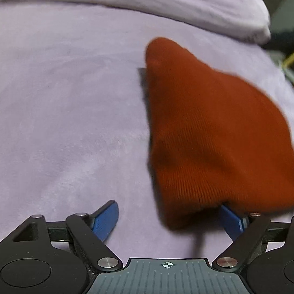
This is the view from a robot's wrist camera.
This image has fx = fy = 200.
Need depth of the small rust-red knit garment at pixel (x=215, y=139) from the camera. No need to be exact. roughly 15 centimeters
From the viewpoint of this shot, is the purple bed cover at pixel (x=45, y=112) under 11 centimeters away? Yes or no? no
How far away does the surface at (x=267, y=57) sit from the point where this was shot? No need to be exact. roughly 63 centimeters
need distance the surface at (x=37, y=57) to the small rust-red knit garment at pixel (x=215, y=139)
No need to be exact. roughly 29 centimeters
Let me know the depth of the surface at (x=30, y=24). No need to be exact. roughly 32 centimeters
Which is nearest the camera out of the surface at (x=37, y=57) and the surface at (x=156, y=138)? the surface at (x=156, y=138)
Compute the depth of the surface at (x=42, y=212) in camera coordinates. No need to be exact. roughly 14 centimeters
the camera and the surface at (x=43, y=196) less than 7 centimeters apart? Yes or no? no
